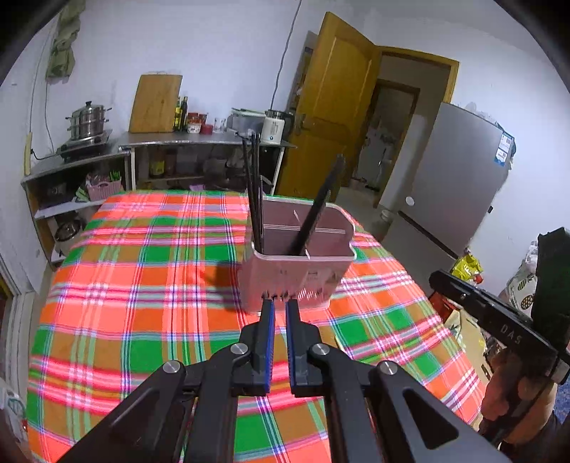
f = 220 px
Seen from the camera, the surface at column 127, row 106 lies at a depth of 38.0 in.
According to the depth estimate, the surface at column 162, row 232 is 15.2 in from the camera.
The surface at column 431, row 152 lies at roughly 36.6 in from the camera.
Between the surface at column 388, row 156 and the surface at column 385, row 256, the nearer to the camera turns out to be the surface at column 385, row 256.
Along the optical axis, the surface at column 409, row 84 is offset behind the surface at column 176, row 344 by 70.1 in.
